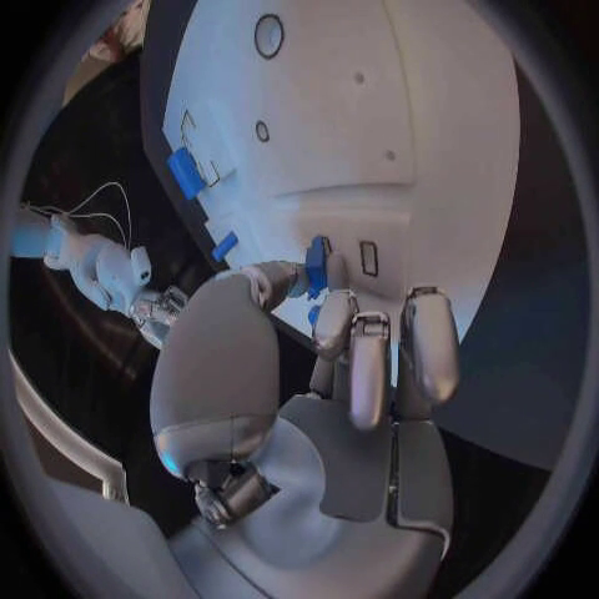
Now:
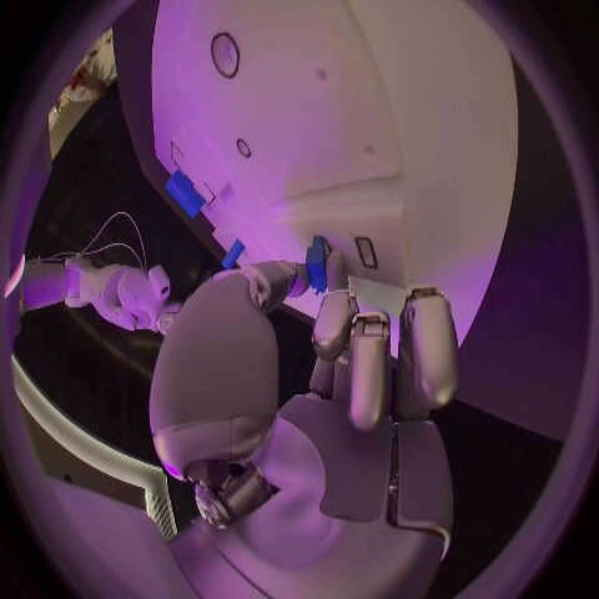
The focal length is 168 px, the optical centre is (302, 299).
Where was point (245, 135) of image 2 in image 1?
[267, 118]
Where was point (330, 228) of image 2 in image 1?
[334, 229]
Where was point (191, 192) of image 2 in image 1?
[193, 172]
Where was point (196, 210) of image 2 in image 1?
[194, 193]
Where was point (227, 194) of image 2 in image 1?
[231, 180]
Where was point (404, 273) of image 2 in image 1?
[403, 285]
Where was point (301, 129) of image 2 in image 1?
[327, 123]
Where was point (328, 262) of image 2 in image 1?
[329, 263]
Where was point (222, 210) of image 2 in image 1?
[221, 198]
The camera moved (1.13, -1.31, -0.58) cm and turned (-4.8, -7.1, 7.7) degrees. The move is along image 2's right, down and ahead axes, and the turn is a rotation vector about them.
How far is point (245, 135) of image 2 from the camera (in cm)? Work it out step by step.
Match in image 1: (267, 118)
Lens distortion: too large to triangulate
Estimated depth: about 8.7 cm
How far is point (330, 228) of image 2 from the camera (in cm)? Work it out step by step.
Match in image 1: (334, 229)
Lens distortion: too large to triangulate
Estimated depth: about 11.2 cm
